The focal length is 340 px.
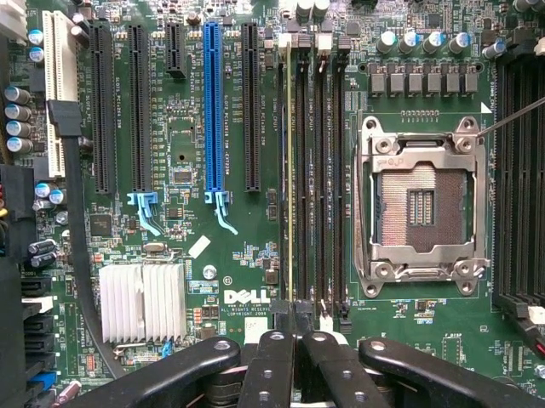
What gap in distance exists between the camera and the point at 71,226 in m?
0.180

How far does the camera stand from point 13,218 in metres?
0.170

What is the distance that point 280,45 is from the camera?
0.169 metres

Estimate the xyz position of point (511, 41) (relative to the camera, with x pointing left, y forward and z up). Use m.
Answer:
(-0.136, 0.188, 0.095)

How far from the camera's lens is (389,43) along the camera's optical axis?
18.2cm

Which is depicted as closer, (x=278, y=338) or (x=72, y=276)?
(x=278, y=338)

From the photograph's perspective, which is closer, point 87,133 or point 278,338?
point 278,338

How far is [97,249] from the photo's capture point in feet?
0.631

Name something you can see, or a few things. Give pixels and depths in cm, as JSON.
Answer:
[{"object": "green motherboard", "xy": [214, 281], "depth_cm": 19.4}, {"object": "silver square processor socket", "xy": [423, 208], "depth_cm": 19.1}, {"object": "ribbed silver heatsink", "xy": [142, 302], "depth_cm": 18.6}, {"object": "ram", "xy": [289, 178], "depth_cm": 16.6}]

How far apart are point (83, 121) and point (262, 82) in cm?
10.4

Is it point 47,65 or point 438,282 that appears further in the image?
point 438,282

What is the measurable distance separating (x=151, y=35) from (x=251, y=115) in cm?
7.3

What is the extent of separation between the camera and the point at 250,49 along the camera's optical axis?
181 mm

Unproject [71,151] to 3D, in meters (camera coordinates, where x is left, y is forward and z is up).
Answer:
(0.103, 0.172, 0.029)

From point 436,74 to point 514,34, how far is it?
0.051 meters

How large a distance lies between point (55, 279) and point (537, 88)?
0.298m

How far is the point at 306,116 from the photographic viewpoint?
0.188 metres

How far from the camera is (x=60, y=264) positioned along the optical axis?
0.192 metres
